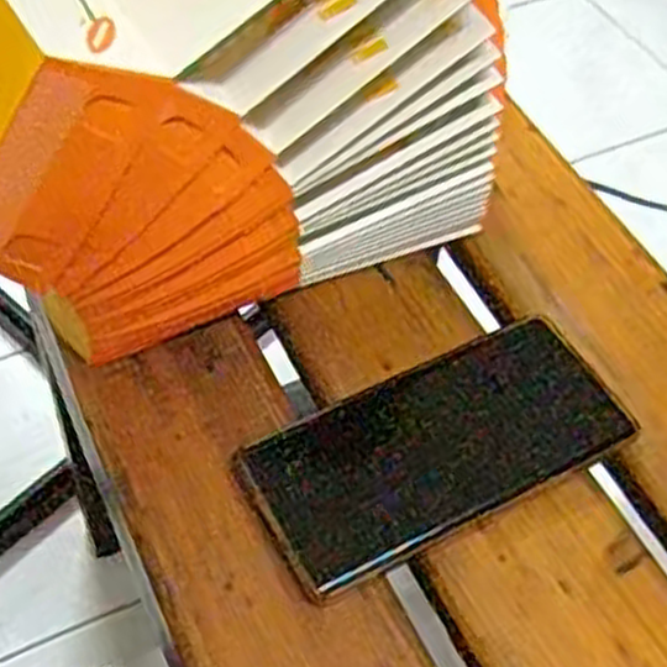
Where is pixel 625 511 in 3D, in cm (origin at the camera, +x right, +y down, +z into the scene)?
(12.3, 7.5, 42.6)

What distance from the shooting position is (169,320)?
0.440 m

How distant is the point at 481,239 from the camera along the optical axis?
520 mm

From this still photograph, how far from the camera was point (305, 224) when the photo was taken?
0.451 m

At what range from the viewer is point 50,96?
1.083 ft

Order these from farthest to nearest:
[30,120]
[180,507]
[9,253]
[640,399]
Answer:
[640,399] > [180,507] > [9,253] > [30,120]

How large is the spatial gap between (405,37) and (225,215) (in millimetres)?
104

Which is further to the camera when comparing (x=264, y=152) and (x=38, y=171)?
(x=264, y=152)

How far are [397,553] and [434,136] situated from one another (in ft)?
0.612

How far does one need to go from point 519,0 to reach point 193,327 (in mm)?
1101

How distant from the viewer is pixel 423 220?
19.47 inches

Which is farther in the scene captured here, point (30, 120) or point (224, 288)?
point (224, 288)

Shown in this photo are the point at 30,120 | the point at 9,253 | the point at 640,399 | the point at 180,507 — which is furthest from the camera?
the point at 640,399

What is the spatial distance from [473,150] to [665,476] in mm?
171

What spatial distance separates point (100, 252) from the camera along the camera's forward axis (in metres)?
0.385

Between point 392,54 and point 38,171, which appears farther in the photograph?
point 392,54

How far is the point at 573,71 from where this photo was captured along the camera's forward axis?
1357 millimetres

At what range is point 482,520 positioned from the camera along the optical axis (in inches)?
16.39

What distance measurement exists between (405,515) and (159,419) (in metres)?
0.116

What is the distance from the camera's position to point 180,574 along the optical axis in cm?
39.7

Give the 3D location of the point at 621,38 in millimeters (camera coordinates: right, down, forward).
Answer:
(401, -413, 1380)

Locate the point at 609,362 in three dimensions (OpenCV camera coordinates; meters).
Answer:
(0.128, 0.013, 0.465)

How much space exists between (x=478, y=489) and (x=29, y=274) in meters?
0.209
